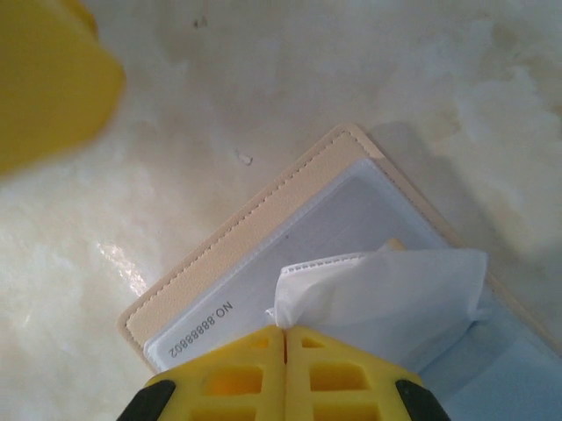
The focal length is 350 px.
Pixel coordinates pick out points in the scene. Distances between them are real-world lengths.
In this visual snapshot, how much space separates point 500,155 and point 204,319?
11.6 centimetres

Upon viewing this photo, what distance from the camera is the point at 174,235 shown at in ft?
0.404

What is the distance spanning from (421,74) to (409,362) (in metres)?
0.099

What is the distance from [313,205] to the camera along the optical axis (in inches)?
4.74

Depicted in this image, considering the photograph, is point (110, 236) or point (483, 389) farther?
point (110, 236)

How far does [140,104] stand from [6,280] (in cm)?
8.2

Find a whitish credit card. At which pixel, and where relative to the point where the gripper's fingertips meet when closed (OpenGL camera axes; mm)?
(230,296), offset (-18, 7, -26)

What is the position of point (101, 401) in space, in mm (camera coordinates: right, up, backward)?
(-62, -65, -118)

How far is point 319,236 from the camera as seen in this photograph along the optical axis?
11.9cm

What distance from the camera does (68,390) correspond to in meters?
0.119

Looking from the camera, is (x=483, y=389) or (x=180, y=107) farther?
(x=180, y=107)

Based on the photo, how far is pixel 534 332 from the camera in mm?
109

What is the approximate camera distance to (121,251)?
0.124 meters

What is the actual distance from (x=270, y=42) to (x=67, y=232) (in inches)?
4.09

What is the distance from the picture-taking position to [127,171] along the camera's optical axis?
12.7cm

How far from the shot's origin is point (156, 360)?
118 mm

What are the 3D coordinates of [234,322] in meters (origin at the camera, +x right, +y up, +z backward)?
(-0.016, -0.037, -0.118)

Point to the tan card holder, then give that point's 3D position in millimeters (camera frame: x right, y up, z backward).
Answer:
(220,231), at (-21, -6, -122)
